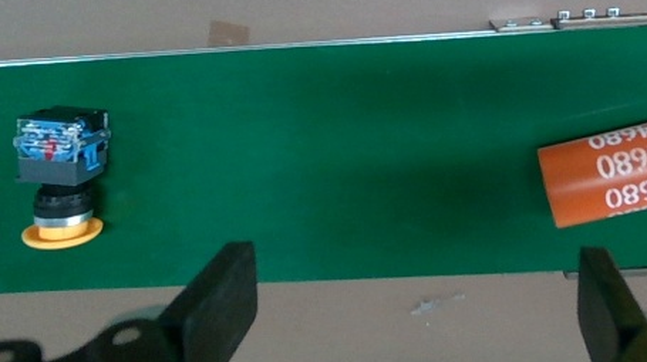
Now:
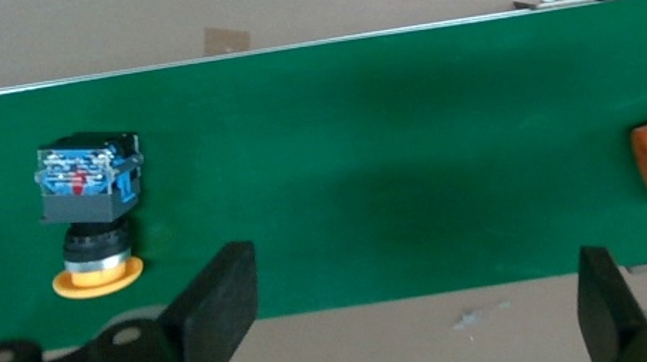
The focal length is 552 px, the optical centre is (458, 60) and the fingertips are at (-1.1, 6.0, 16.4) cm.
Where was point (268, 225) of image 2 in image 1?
[213, 202]
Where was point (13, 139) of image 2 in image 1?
[7, 107]
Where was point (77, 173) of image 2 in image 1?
[49, 142]
